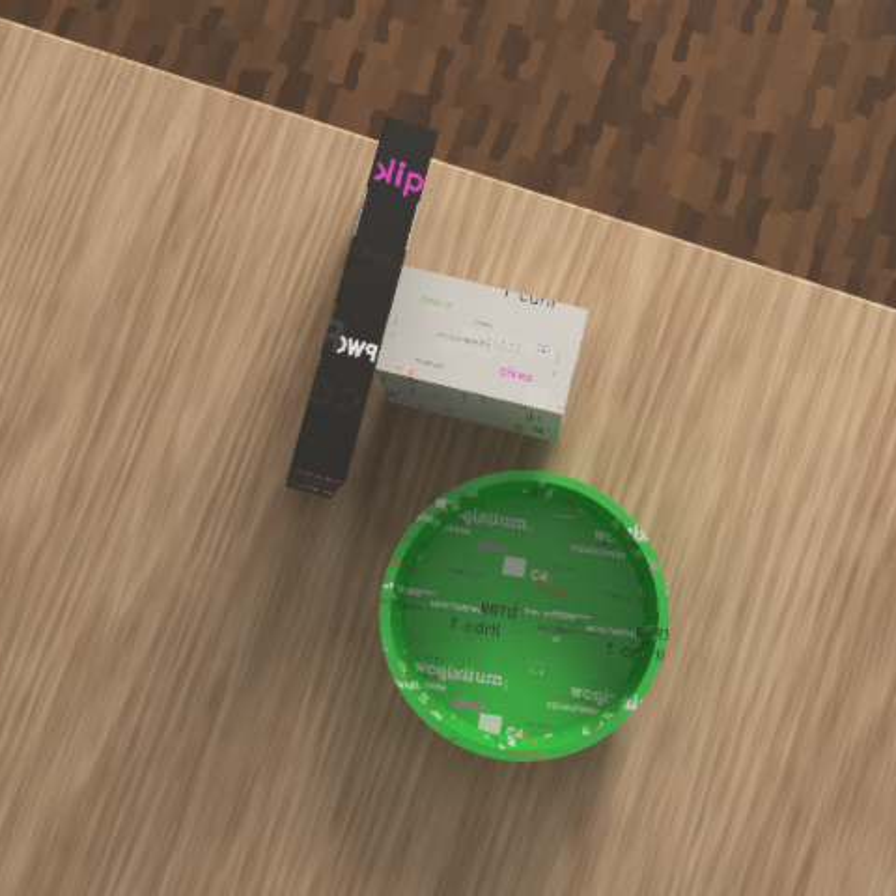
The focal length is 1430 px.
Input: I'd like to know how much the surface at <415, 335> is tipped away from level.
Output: Around 0 degrees
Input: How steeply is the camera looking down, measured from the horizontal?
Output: Around 82 degrees
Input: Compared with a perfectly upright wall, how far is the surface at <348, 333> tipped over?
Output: Around 79 degrees
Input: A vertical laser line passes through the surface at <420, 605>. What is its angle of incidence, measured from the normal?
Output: Around 0 degrees
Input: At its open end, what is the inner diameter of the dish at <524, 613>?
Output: Around 12.2 centimeters
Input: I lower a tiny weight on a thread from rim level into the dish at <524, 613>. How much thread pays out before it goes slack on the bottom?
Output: Around 4.2 centimeters
